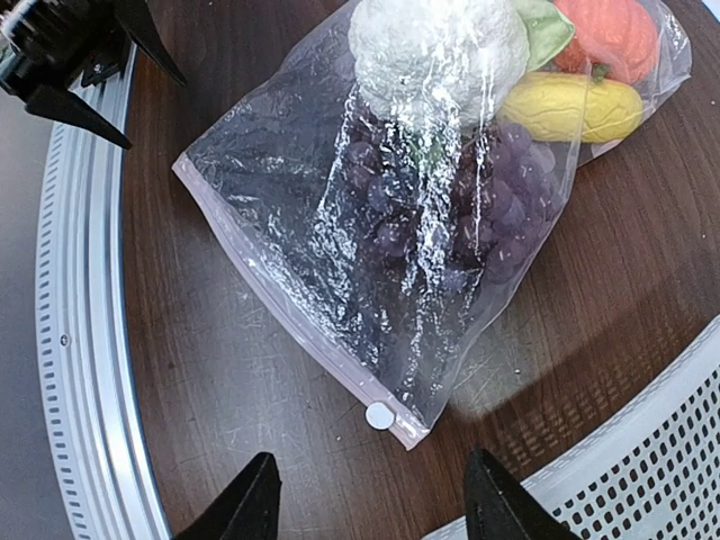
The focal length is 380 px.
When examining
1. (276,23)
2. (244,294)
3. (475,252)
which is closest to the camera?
(475,252)

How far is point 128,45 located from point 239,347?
0.39m

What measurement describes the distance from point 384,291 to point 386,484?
123 mm

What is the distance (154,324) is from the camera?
0.847ft

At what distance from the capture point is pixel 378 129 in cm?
20.9

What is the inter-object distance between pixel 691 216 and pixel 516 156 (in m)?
0.18

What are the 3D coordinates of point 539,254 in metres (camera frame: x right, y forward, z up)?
(0.114, 0.234, 0.008)

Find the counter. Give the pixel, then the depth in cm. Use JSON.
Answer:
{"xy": [246, 394], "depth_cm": 23.8}

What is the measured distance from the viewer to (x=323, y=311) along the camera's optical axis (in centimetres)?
20.7

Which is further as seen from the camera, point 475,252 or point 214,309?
point 214,309

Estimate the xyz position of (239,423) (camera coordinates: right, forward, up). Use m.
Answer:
(-0.085, 0.234, -0.105)

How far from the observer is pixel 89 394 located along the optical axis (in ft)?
0.83

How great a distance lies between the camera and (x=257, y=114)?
0.856 feet

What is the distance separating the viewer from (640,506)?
0.18 meters

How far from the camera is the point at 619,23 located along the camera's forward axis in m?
0.16

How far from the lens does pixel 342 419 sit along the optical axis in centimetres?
22.6

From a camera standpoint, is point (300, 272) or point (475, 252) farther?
point (300, 272)

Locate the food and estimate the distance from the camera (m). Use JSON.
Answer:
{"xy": [438, 44], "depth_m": 0.173}

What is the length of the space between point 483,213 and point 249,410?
190mm
